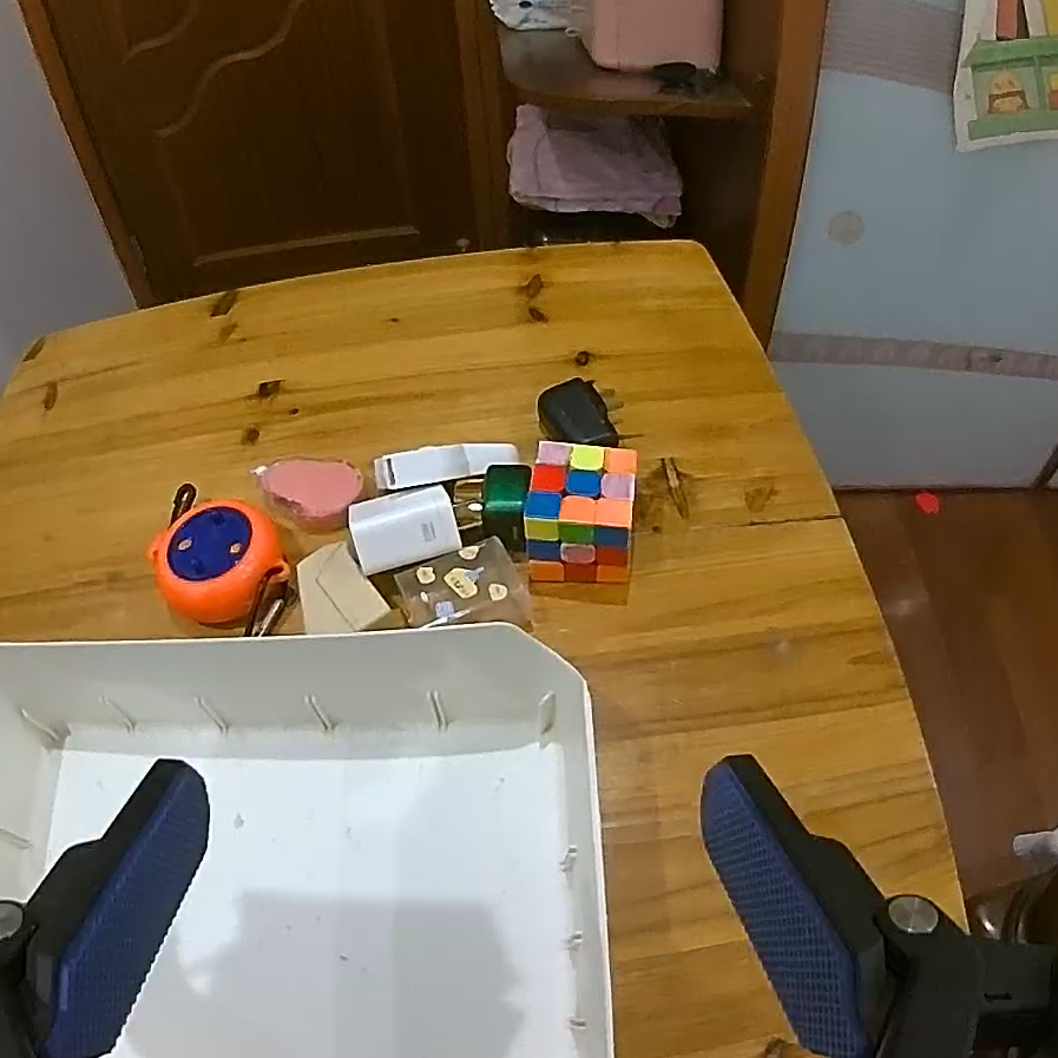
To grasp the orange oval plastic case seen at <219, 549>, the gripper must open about 0.074 meters.
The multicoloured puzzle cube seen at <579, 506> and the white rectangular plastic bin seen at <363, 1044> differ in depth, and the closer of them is the white rectangular plastic bin.
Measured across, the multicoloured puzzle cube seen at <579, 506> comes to 0.054 meters.
